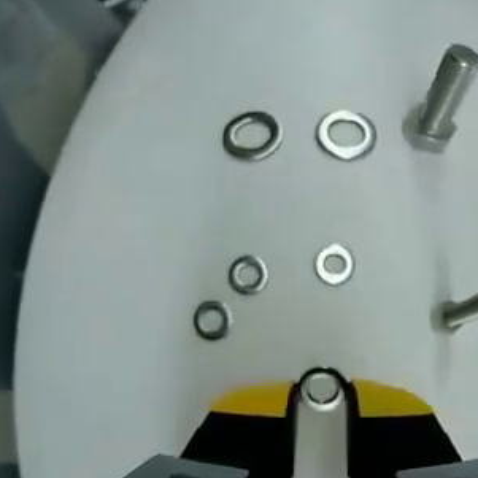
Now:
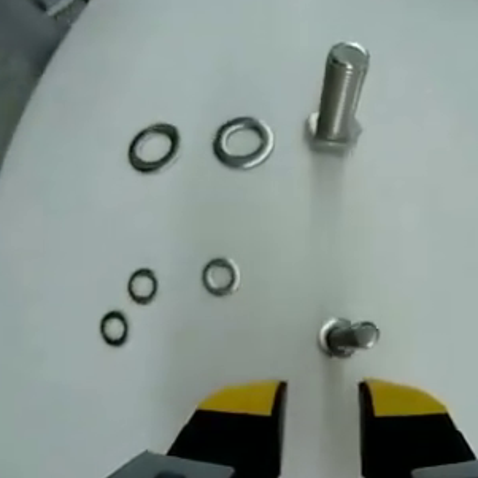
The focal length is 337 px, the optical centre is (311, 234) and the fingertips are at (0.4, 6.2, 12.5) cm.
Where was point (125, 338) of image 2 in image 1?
[225, 329]
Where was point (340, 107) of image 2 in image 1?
[446, 104]
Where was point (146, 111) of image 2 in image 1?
[239, 98]
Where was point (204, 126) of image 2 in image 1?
[302, 117]
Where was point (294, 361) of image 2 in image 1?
[408, 350]
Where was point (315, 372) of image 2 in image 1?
[423, 362]
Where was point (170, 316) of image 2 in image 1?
[280, 305]
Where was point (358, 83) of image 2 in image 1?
[467, 82]
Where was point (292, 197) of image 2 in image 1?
[398, 188]
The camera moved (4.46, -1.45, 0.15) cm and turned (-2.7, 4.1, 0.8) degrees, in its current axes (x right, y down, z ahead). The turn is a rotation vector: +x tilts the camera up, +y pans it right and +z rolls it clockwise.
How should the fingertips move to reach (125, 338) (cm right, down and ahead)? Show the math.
In image 1: (225, 329)
Lens distortion: too large to triangulate
Depth by eye ≈ 14.8 cm
Right of the camera ≈ -9.5 cm
Down from the camera ≈ 5.4 cm
From the fingertips = (right, down, depth) - fingertips = (-9.5, 5.4, 14.8) - (0.4, 6.2, 12.5) = (-9.9, -0.8, 2.3) cm
Is that point where the fingertips would close? no
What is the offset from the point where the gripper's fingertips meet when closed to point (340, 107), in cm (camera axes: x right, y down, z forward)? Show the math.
In image 1: (446, 104)
Lens distortion: too large to triangulate
Depth by eye ≈ 15.8 cm
Right of the camera ≈ 1.5 cm
Down from the camera ≈ -6.3 cm
From the fingertips = (right, down, depth) - fingertips = (1.5, -6.3, 15.8) - (0.4, 6.2, 12.5) = (1.1, -12.5, 3.3) cm
Is that point where the fingertips would close? no
